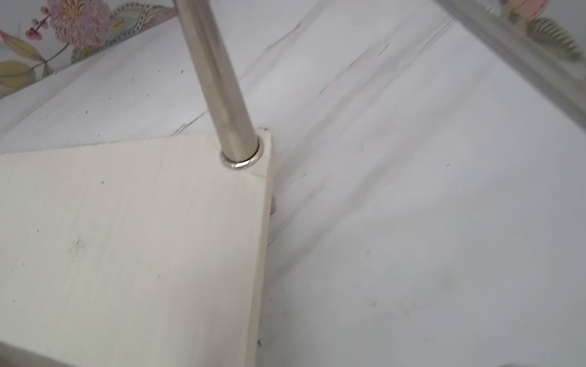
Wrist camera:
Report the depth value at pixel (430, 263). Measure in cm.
23.9 cm.
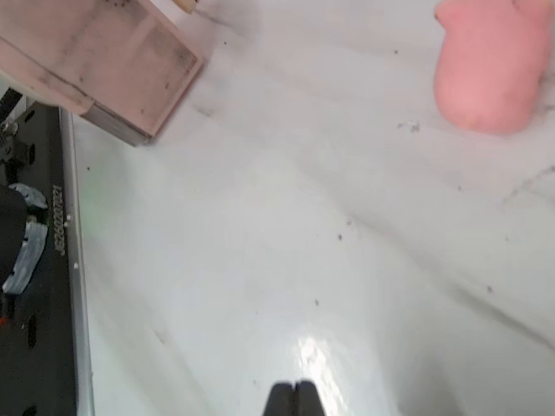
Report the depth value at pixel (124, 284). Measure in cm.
20.5 cm.
